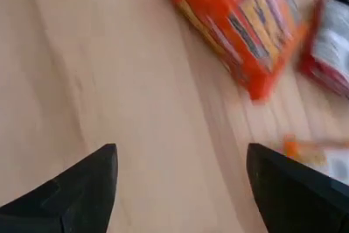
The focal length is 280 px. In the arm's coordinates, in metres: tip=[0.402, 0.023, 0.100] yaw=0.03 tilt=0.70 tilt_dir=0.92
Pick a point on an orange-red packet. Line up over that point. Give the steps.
Orange-red packet: at (239, 12)
Where the gripper would land: (102, 153)
Gap right in the image ≈ 0.099 m
Gap up in the image ≈ 0.115 m
Image right, in the arm's axes = (cos(yaw), sin(yaw)) = (cos(0.03), sin(0.03)) = (1.000, 0.030)
Image up, in the arm's axes = (-sin(yaw), cos(yaw)) = (-0.030, 1.000)
Move = gap right × image right + gap up × image up = 0.099 × (1.000, 0.030) + 0.115 × (-0.030, 1.000) = (0.096, 0.118) m
Target = tip + move = (0.402, 0.023) + (0.096, 0.118) = (0.498, 0.141) m
Distance to move = √(0.096² + 0.118²) = 0.152 m
Lined up already (within 0.02 m)? 0.152 ≥ 0.02, so no
